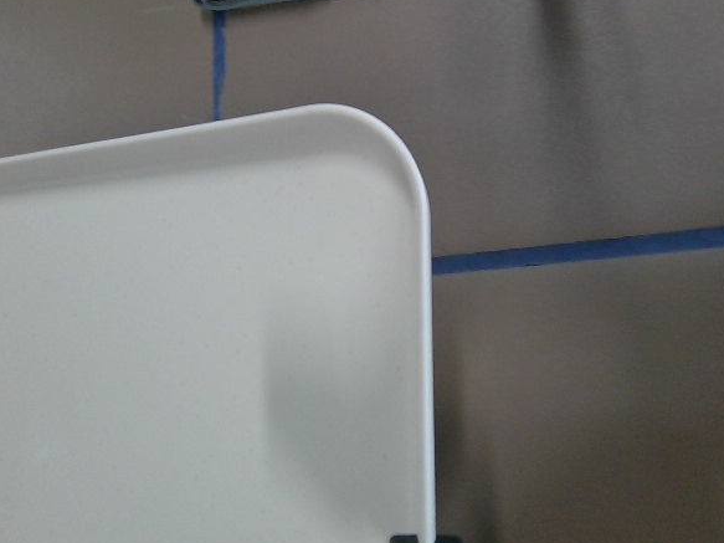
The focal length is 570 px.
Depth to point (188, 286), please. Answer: approx. 208 mm
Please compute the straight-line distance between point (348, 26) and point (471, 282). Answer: approx. 176 mm
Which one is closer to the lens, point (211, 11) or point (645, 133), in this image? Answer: point (645, 133)
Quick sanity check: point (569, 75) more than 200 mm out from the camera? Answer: yes
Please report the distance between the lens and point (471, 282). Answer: approx. 309 mm
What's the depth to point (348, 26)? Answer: approx. 352 mm
